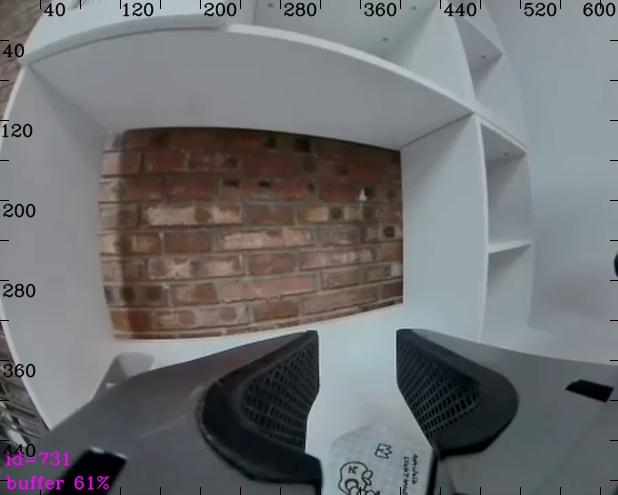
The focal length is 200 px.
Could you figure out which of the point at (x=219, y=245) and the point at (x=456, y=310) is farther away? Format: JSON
{"result": "point at (x=219, y=245)"}
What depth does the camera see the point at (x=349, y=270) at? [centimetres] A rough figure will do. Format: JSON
{"result_cm": 56}
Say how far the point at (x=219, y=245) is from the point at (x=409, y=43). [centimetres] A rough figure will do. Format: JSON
{"result_cm": 69}
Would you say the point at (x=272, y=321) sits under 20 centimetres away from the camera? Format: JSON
{"result": false}
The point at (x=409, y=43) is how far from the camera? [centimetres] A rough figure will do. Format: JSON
{"result_cm": 34}
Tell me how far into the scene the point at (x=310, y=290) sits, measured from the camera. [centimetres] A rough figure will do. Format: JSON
{"result_cm": 53}
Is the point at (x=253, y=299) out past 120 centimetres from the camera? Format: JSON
{"result": false}
